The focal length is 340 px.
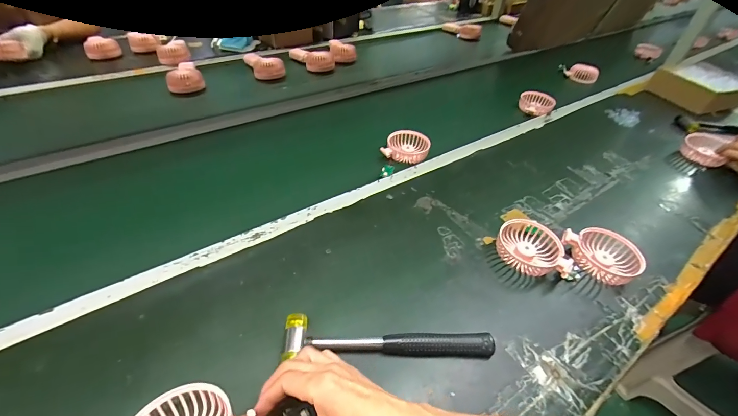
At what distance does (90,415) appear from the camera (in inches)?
12.53

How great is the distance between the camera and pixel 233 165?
2.803 ft

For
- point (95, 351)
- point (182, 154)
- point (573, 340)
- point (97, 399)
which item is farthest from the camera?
point (182, 154)

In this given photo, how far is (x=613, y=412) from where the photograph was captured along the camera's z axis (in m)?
1.000

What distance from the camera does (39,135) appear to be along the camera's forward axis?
88.1cm

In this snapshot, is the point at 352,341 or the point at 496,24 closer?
the point at 352,341

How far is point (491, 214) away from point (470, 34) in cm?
110.7

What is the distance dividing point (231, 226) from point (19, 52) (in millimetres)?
747

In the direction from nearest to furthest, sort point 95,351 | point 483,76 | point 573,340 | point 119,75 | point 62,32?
1. point 95,351
2. point 573,340
3. point 119,75
4. point 62,32
5. point 483,76

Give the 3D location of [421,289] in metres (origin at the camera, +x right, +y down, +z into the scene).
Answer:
(0.071, 0.109, 0.451)

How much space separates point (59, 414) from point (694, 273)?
819mm

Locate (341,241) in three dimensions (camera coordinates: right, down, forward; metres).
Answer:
(-0.041, 0.050, 0.498)

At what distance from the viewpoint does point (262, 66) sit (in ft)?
3.185

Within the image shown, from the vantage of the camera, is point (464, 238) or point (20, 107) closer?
point (464, 238)

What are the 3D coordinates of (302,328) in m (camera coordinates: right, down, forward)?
(-0.075, 0.135, 0.377)

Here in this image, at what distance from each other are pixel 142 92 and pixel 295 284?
0.850m

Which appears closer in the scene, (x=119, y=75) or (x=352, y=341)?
(x=352, y=341)

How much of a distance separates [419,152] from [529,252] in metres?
0.305

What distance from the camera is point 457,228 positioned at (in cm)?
54.1

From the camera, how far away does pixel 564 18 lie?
1298 millimetres

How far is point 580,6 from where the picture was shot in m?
1.264

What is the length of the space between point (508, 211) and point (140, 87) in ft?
3.299

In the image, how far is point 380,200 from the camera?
0.569m
